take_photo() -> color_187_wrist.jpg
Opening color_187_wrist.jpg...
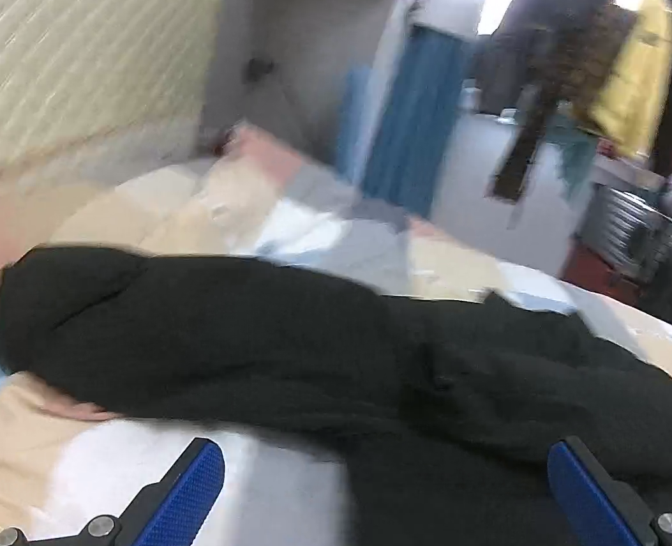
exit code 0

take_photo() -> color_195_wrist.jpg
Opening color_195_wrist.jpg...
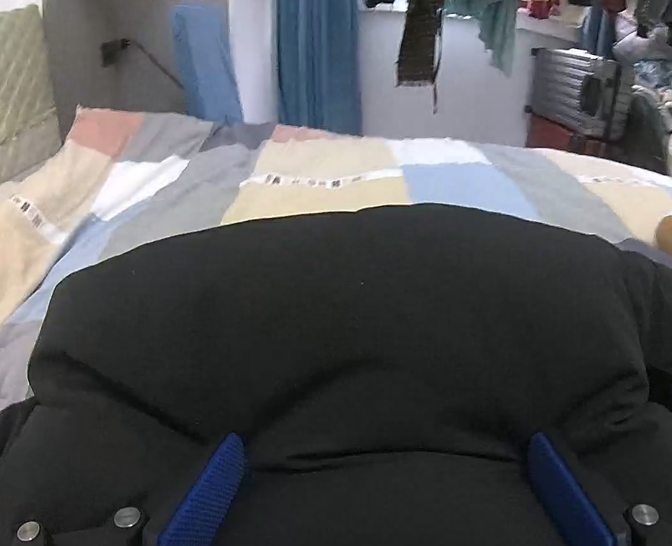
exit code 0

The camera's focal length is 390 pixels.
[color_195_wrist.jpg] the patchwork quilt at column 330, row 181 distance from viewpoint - 22.3 in
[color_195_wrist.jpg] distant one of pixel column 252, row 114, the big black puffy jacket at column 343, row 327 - pixel column 252, row 114
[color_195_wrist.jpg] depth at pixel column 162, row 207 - 20.2 in
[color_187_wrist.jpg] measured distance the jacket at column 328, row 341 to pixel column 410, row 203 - 76.3 in
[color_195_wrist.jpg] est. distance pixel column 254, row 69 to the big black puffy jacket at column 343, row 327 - 63.0 in
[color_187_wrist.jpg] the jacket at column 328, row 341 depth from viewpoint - 15.0 in
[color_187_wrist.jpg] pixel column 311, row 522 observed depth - 10.2 in
